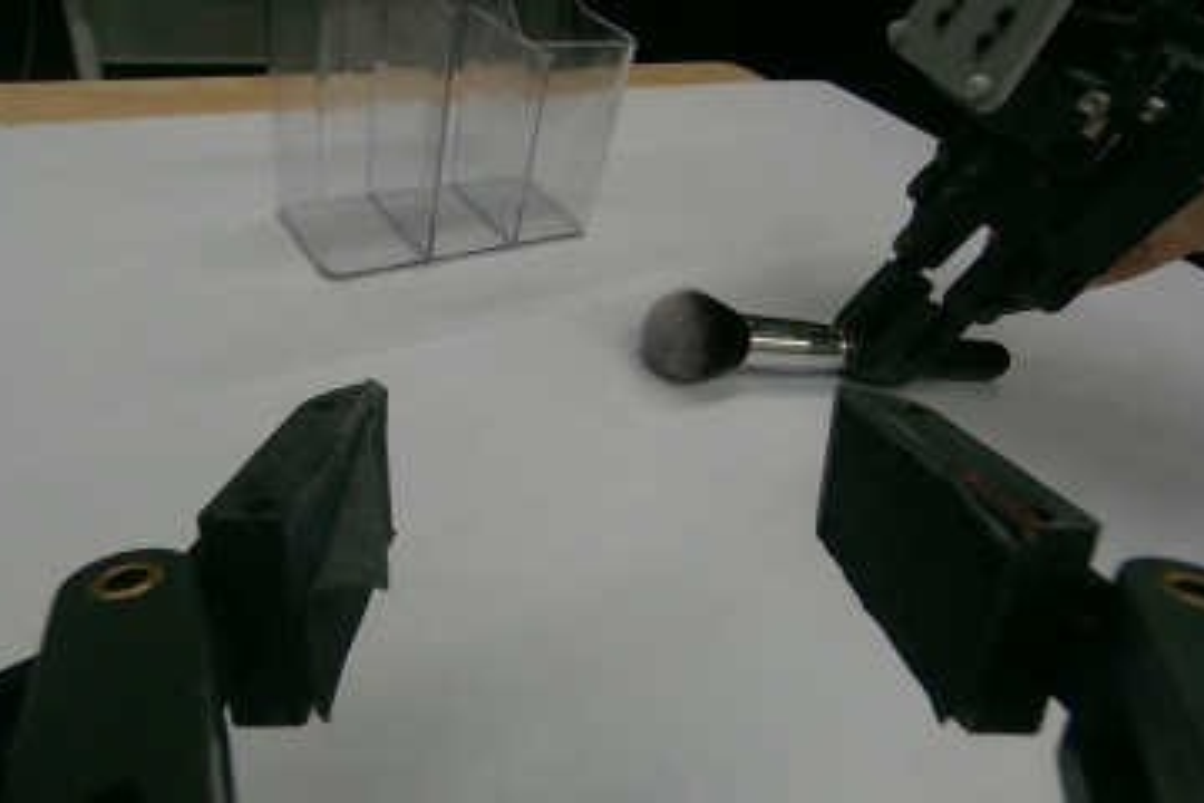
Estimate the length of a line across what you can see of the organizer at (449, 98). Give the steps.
True size ~ 13.2 cm
Edge pixels: (275, 138), (610, 138)
Size in the image = 610 - 275 = 335 px
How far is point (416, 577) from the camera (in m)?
0.185
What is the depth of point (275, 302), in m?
0.258
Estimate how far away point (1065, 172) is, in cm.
22.7
